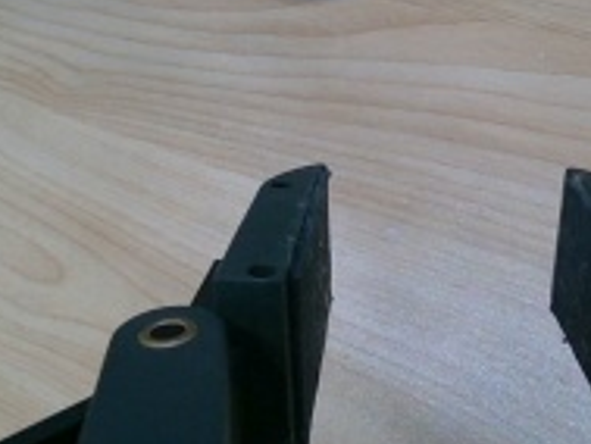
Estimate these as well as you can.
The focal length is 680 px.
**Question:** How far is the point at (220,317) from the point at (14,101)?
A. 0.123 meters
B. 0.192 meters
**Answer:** B

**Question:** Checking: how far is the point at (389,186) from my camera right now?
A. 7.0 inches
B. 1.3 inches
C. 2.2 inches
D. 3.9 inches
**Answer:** A

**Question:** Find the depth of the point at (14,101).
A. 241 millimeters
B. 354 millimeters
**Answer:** A

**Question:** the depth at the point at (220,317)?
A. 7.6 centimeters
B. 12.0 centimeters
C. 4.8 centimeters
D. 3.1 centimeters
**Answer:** A

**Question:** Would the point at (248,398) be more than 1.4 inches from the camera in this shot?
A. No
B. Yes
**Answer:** B

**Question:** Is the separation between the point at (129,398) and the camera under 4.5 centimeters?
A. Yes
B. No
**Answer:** B

